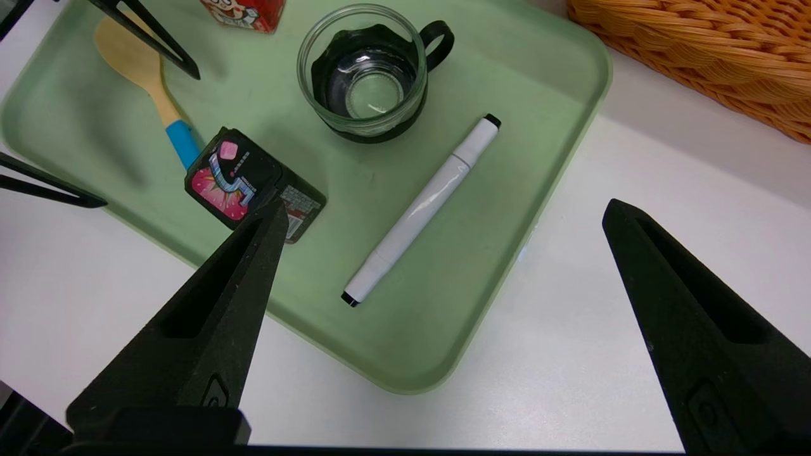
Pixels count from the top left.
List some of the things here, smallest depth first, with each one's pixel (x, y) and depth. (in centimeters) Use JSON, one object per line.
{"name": "orange wicker basket", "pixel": [753, 57], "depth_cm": 18.7}
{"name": "black gum box", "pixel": [232, 176], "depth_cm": 20.6}
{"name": "white marker pen", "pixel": [450, 175], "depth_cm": 26.3}
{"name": "green tray", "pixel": [546, 76], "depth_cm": 28.2}
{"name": "glass cup", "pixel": [363, 69], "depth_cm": 28.2}
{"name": "wooden spoon", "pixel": [130, 56], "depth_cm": 30.5}

